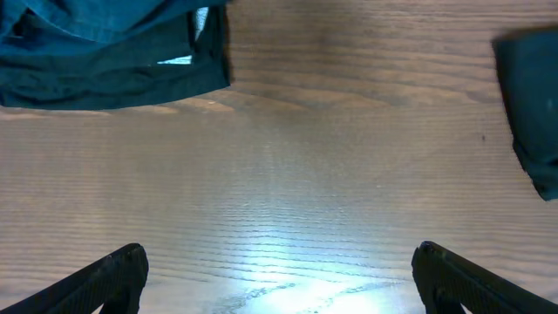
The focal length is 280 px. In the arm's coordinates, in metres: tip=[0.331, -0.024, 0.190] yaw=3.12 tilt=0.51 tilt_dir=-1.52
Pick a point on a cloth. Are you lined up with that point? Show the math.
Cloth: pixel (526, 51)
Spot straight below the gripper: (288, 199)
Gap right in the image ≈ 0.228 m
Gap up in the image ≈ 0.145 m
Image right, in the arm's axes = (cos(yaw), sin(yaw)) = (cos(3.12), sin(3.12)) = (-1.000, 0.022)
Image up, in the arm's axes = (-sin(yaw), cos(yaw)) = (-0.022, -1.000)
Move = gap right * image right + gap up * image up = 0.228 * (-1.000, 0.022) + 0.145 * (-0.022, -1.000) = (-0.231, -0.140) m
New position = tip + move = (0.331, -0.024) + (-0.231, -0.140) = (0.100, -0.164) m
Distance to move = sqrt((-0.231)^2 + (-0.140)^2) = 0.270 m
Lined up (within 0.02 m)? 0.270 >= 0.02, so no
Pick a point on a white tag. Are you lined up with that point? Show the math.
White tag: pixel (183, 60)
Spot straight below the gripper: (288, 199)
Gap right in the image ≈ -0.101 m
Gap up in the image ≈ 0.135 m
Image right, in the arm's axes = (cos(yaw), sin(yaw)) = (cos(3.12), sin(3.12)) = (-1.000, 0.022)
Image up, in the arm's axes = (-sin(yaw), cos(yaw)) = (-0.022, -1.000)
Move = gap right * image right + gap up * image up = -0.101 * (-1.000, 0.022) + 0.135 * (-0.022, -1.000) = (0.098, -0.137) m
New position = tip + move = (0.331, -0.024) + (0.098, -0.137) = (0.429, -0.161) m
Distance to move = sqrt(0.098^2 + (-0.137)^2) = 0.168 m
Lined up (within 0.02 m)? 0.168 >= 0.02, so no
